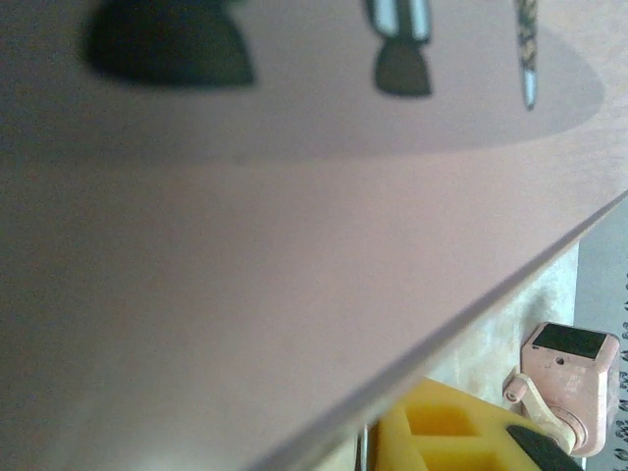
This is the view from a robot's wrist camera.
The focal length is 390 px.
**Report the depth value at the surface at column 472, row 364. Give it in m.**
The camera is 0.241 meters from the surface at column 472, row 364.

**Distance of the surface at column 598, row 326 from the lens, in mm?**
Close to 473 millimeters.

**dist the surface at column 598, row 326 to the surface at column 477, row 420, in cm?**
The distance is about 53.2 centimeters.

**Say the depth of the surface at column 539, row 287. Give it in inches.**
13.1 inches or so.

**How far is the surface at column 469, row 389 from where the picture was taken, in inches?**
The camera is 9.5 inches from the surface at column 469, row 389.

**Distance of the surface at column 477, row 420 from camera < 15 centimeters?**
Yes.

